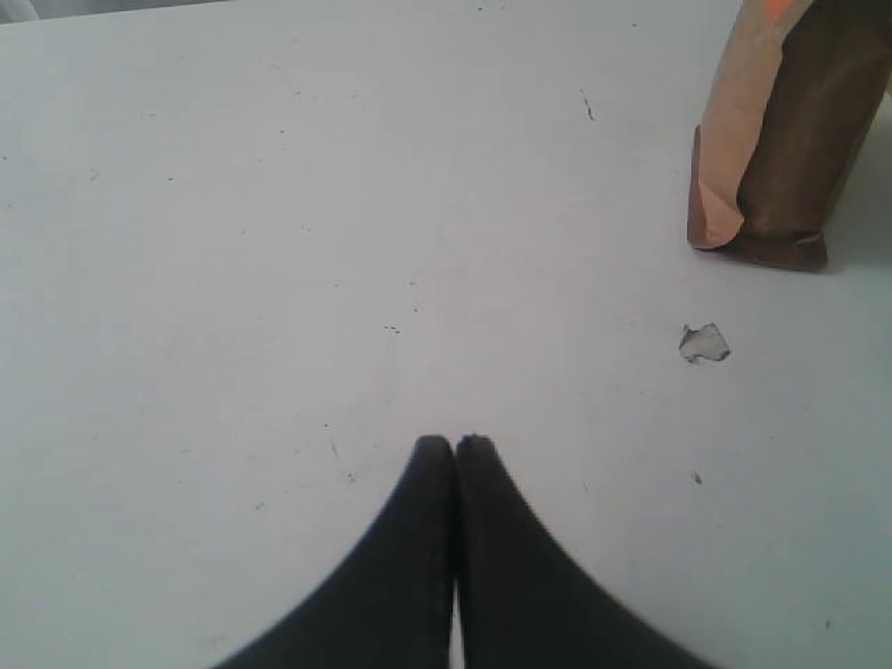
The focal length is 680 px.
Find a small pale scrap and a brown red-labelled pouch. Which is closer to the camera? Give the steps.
Small pale scrap: at (704, 342), depth ≈ 29.6 cm
Brown red-labelled pouch: at (803, 73), depth ≈ 26.6 cm
Compare the depths: 26.6 < 29.6
Answer: brown red-labelled pouch
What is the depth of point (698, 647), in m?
0.206
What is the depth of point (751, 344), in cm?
29.3
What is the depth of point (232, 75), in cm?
51.8
